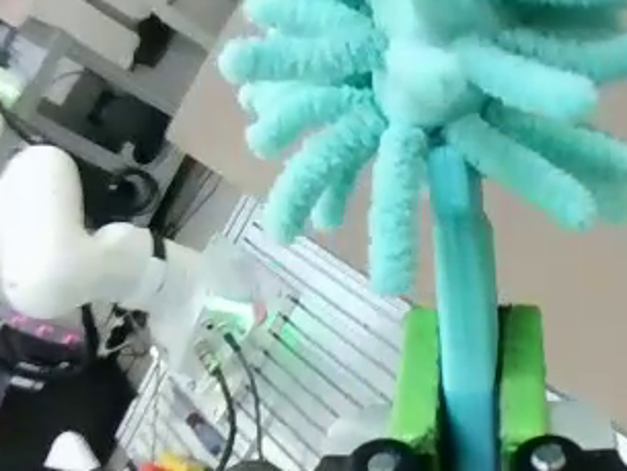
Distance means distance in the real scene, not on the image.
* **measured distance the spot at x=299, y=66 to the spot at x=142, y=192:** 2614 mm
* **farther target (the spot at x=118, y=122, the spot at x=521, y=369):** the spot at x=118, y=122
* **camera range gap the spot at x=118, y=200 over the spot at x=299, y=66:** 2522 mm
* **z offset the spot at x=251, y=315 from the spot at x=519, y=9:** 1018 mm
